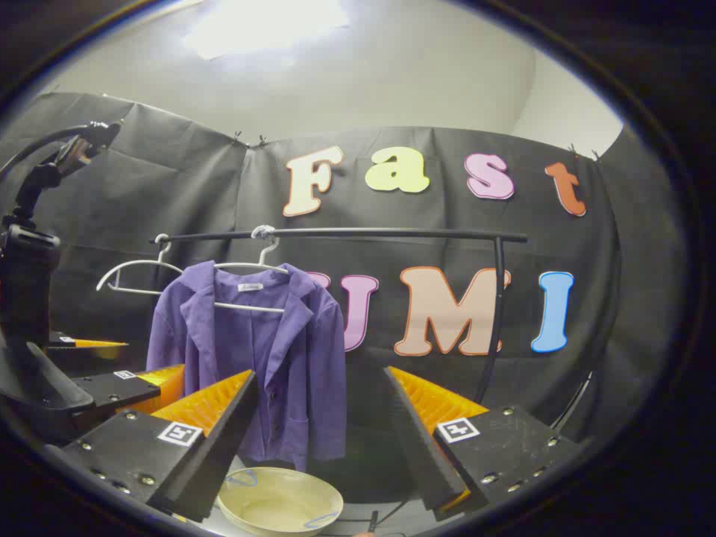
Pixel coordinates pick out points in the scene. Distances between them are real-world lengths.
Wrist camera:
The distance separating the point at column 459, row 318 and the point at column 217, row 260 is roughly 910 mm.
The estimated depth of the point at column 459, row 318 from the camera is 667 mm.
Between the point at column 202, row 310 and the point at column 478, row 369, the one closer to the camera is the point at column 202, row 310.
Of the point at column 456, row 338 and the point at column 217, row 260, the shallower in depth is the point at column 456, row 338.
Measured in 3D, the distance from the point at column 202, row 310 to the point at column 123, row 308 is 584 mm.
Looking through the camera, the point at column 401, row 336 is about 713 mm away.
